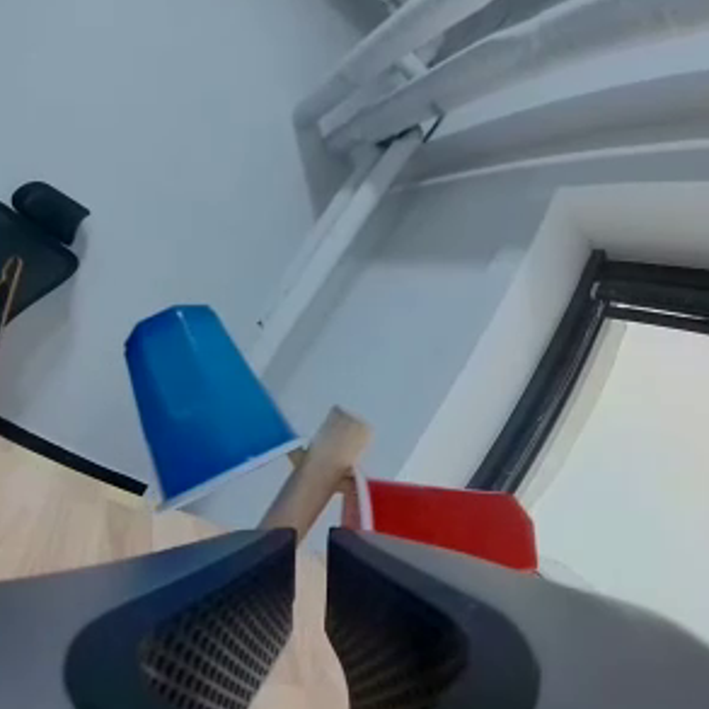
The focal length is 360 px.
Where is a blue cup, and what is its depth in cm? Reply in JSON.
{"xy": [214, 422], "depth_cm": 13.0}
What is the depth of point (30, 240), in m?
1.097
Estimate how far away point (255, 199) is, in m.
1.560
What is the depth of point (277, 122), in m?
1.516
